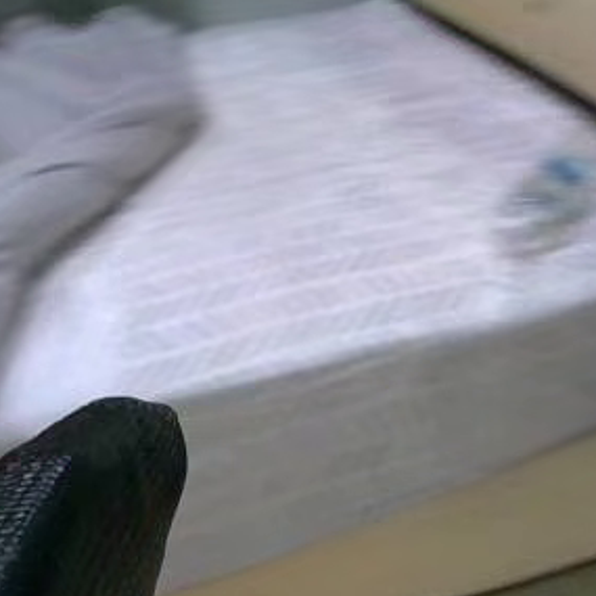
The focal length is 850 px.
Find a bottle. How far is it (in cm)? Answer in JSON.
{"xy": [559, 197], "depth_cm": 81.0}
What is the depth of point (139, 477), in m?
0.087
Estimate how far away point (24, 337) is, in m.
0.689
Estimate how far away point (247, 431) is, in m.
0.686
